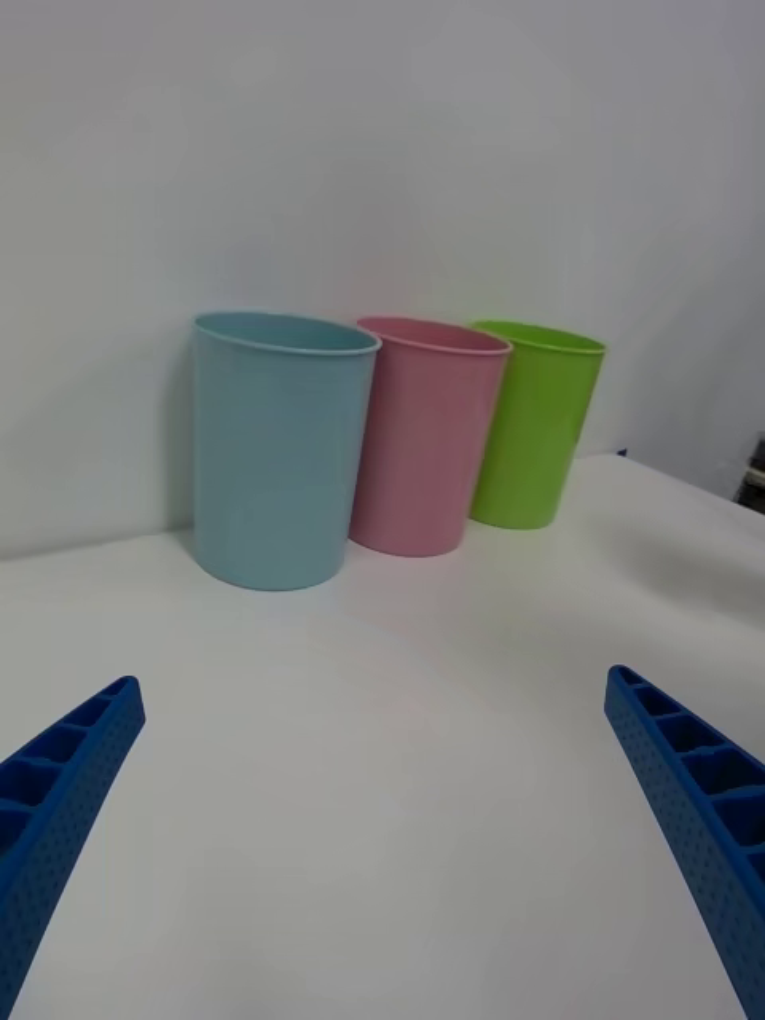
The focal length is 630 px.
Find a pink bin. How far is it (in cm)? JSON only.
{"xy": [431, 405], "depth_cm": 56.0}
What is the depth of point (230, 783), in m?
0.36
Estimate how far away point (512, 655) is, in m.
0.51
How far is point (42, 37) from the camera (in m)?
0.41
